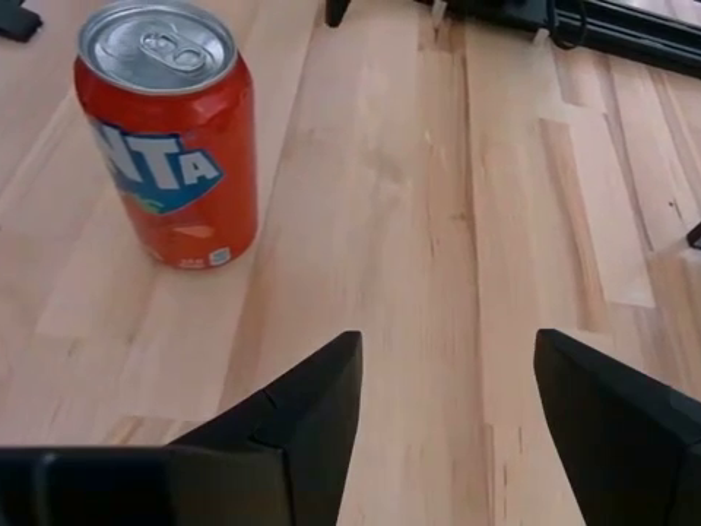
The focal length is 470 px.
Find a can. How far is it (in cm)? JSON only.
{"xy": [170, 135], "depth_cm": 17.7}
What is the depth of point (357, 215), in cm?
31.3
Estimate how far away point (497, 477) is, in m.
0.248
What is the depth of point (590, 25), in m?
0.491
